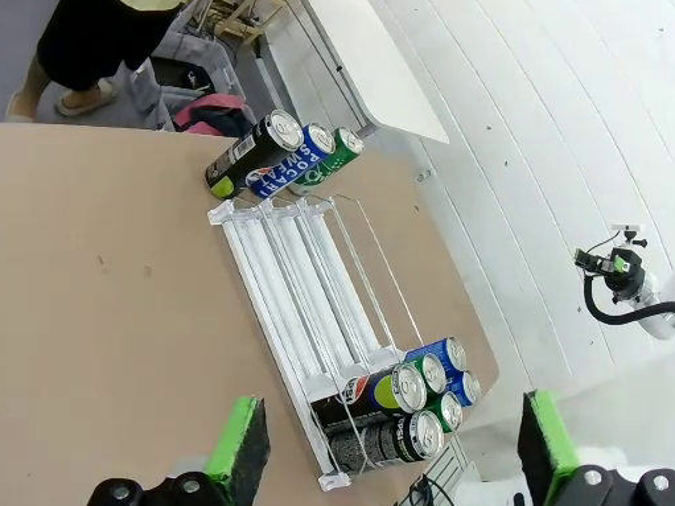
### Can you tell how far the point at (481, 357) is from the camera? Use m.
1.055 m.

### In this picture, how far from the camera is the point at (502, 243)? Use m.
1.958 m.

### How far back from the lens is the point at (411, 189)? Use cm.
111.9 cm.

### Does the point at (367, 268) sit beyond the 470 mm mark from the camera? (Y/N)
Y.

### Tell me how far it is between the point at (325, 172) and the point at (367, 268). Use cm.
19.6 cm.

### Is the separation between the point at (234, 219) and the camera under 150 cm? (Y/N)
Y.

